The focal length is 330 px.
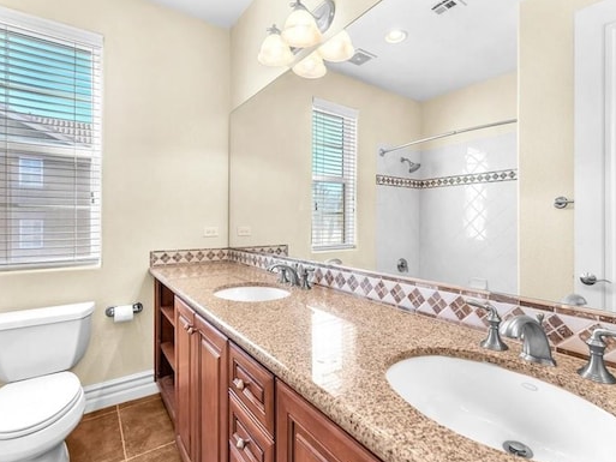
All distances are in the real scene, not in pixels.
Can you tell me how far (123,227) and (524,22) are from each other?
2.22m

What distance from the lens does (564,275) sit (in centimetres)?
80

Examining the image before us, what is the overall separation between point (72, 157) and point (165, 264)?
33.0 inches

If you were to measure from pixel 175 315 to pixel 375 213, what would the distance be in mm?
1101

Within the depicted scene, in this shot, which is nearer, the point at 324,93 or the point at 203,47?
the point at 324,93

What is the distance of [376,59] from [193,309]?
4.16ft

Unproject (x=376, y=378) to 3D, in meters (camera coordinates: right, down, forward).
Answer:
(0.14, 0.31, 0.67)

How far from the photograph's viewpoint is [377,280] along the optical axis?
1.30 m

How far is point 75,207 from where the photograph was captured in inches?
78.2

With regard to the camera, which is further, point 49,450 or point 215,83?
point 215,83

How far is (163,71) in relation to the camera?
7.43 feet

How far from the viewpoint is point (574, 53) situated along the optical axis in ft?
2.55

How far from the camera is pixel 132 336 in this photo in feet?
7.13

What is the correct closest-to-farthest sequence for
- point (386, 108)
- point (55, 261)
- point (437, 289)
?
point (437, 289), point (386, 108), point (55, 261)

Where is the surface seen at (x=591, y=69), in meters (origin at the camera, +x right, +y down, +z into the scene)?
(0.67, -0.38, 0.75)

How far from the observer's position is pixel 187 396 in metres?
1.41

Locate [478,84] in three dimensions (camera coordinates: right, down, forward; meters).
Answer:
(0.51, -0.44, 0.96)

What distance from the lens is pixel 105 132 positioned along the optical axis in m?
2.05

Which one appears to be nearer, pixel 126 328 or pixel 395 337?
pixel 395 337

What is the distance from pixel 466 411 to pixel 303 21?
64.9 inches

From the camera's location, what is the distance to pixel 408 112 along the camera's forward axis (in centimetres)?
119

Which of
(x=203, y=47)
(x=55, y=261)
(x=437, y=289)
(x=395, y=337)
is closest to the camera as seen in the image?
(x=395, y=337)

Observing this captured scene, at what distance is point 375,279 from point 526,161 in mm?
671
